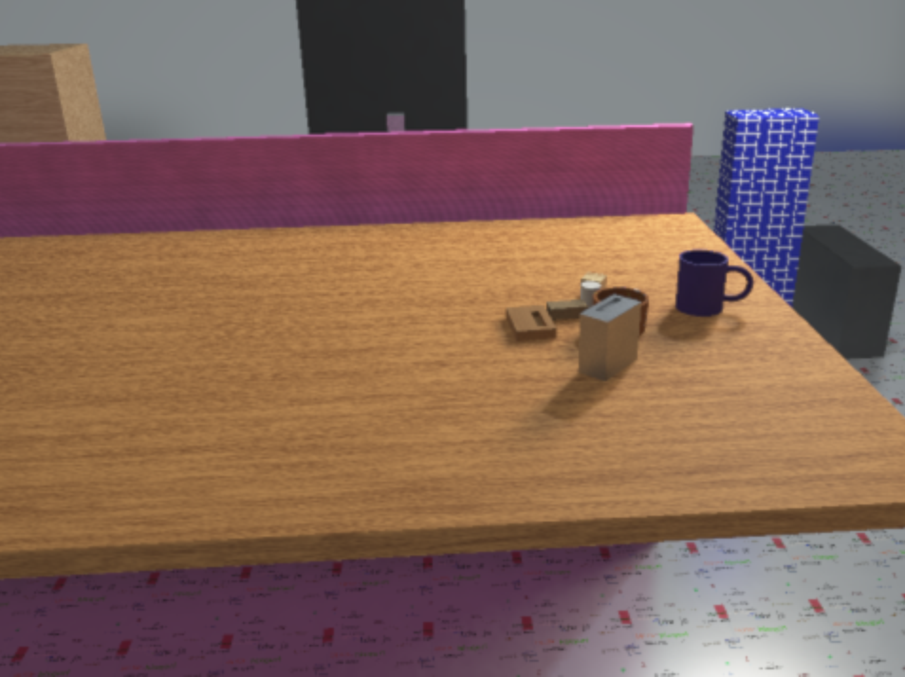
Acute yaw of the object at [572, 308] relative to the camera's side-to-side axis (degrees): 7
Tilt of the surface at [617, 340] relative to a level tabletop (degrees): 90
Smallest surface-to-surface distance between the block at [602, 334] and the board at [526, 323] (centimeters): 7.7
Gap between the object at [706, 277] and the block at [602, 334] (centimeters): 16.5
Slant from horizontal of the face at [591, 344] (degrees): 90
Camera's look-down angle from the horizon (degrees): 25
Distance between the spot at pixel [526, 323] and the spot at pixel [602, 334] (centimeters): 16.5
